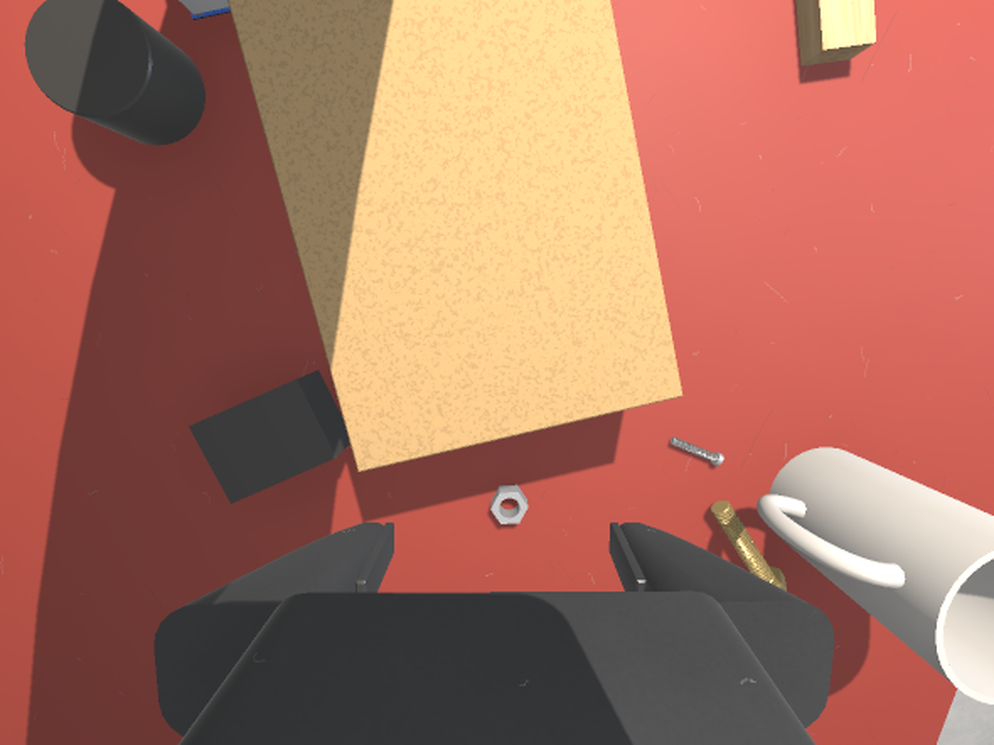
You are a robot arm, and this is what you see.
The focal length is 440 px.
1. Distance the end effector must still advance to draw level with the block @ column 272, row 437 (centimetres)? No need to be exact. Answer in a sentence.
The forward offset of the block @ column 272, row 437 from the gripper's fingertips along the gripper's pointing direction is 10 centimetres.
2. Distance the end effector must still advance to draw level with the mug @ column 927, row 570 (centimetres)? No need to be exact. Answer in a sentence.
The forward offset of the mug @ column 927, row 570 from the gripper's fingertips along the gripper's pointing direction is 4 centimetres.
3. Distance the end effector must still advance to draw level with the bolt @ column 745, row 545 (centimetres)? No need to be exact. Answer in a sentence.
The forward offset of the bolt @ column 745, row 545 from the gripper's fingertips along the gripper's pointing direction is 12 centimetres.
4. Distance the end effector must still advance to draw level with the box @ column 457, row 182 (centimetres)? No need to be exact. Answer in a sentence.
The forward offset of the box @ column 457, row 182 from the gripper's fingertips along the gripper's pointing direction is 6 centimetres.
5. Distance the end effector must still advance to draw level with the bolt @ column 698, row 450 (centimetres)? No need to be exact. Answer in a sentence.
The forward offset of the bolt @ column 698, row 450 from the gripper's fingertips along the gripper's pointing direction is 13 centimetres.
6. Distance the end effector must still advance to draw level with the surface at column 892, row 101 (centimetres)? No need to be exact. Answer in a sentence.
The forward offset of the surface at column 892, row 101 from the gripper's fingertips along the gripper's pointing direction is 14 centimetres.
